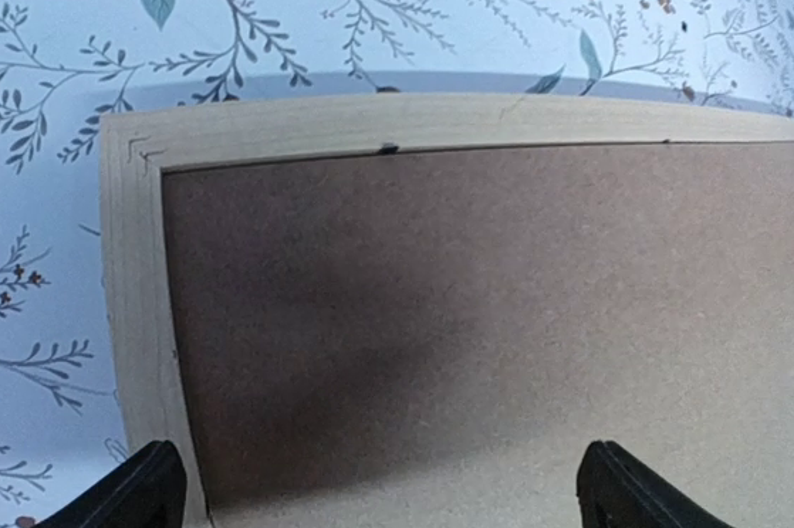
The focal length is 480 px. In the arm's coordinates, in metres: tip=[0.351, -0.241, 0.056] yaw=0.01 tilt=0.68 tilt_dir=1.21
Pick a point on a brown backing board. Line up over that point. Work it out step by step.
Brown backing board: pixel (415, 330)
Where the gripper would land: (347, 438)
Error right in the picture ≈ 0.019 m
Error up in the picture ≈ 0.031 m
Picture right, in the arm's axes = (cos(yaw), sin(yaw)) = (cos(0.01), sin(0.01)) = (1.000, 0.010)
Picture up, in the arm's axes = (-sin(yaw), cos(yaw)) = (-0.010, 1.000)
Move = error right × picture right + error up × picture up = 0.019 × (1.000, 0.010) + 0.031 × (-0.010, 1.000) = (0.019, 0.031) m
Goal = tip + move = (0.351, -0.241) + (0.019, 0.031) = (0.370, -0.210) m
Distance to move = √(0.019² + 0.031²) = 0.036 m
Lined up to begin with (within 0.02 m)? 0.036 ≥ 0.02, so no
